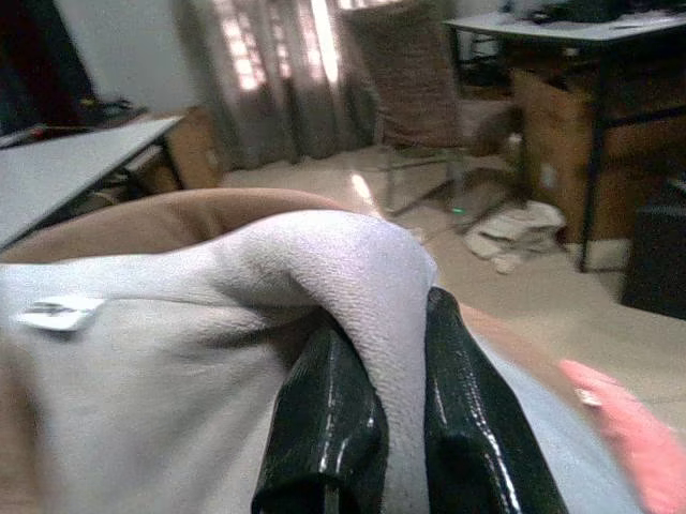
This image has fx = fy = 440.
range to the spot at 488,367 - 6.8 cm
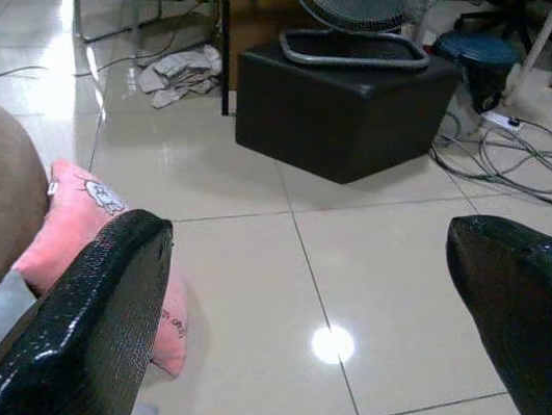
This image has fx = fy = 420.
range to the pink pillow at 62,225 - 61.0 cm
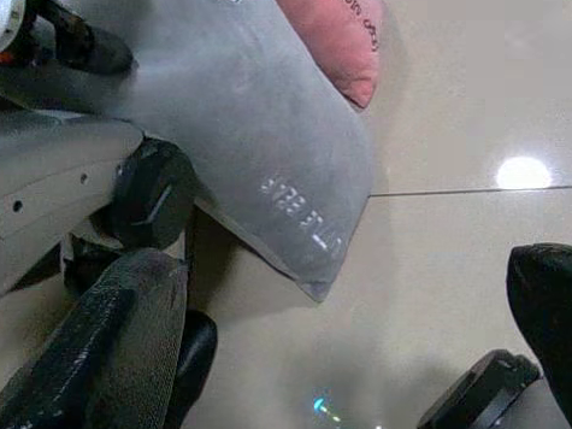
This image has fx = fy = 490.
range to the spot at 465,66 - 66.9 cm
